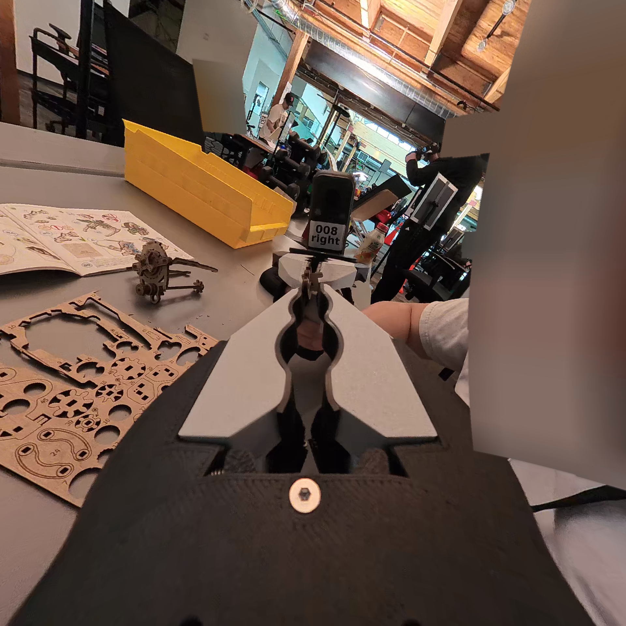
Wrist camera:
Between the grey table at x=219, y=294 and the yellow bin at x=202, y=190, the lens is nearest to the grey table.
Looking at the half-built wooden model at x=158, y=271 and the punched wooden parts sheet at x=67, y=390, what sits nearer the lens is the punched wooden parts sheet.
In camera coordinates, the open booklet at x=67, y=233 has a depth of 30.6 centimetres.
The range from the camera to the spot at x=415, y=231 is 187.6 centimetres.
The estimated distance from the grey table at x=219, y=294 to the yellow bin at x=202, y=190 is 23.6 centimetres.
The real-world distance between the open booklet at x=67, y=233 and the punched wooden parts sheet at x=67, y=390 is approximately 22.6 centimetres.
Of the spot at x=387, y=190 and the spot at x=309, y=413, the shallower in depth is the spot at x=309, y=413.
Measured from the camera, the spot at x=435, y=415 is 6.9 centimetres away.
